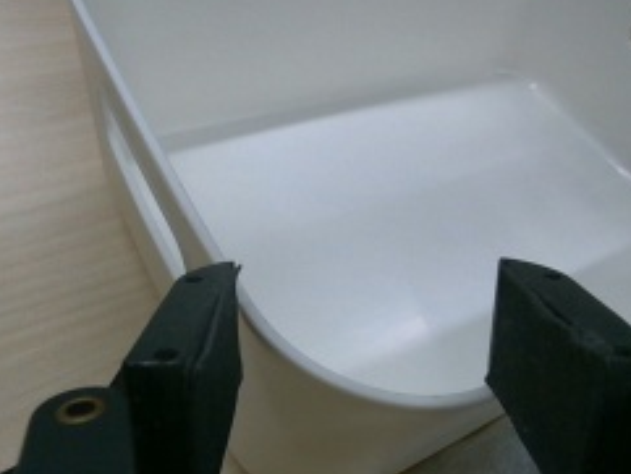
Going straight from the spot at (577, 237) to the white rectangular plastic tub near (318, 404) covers 22 centimeters.
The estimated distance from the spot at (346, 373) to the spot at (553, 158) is 19 centimeters.
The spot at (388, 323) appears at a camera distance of 23 centimeters.
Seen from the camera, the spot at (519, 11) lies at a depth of 34 centimeters.
